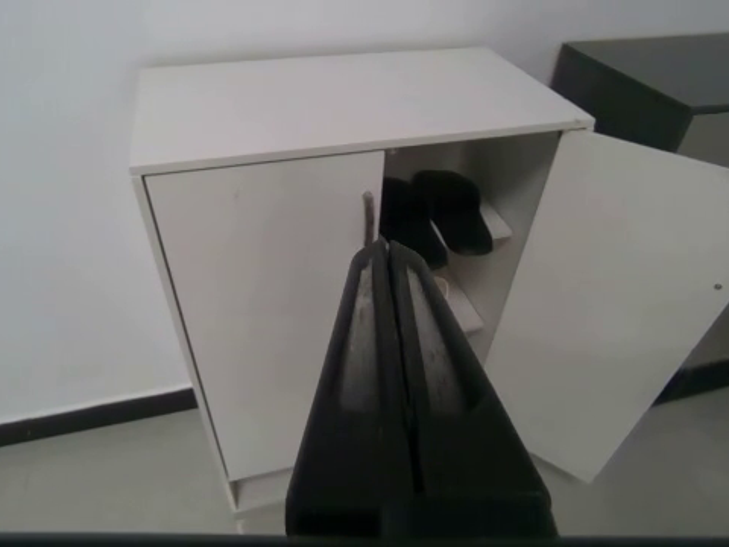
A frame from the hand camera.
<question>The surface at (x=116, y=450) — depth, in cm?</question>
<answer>96.4 centimeters.</answer>
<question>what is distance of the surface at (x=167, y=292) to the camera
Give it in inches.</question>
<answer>19.6 inches.</answer>
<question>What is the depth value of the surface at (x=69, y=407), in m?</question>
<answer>0.942 meters.</answer>
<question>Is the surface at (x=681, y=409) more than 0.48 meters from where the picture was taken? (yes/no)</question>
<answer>Yes.</answer>
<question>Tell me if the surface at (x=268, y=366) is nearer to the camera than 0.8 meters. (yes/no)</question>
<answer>Yes.</answer>
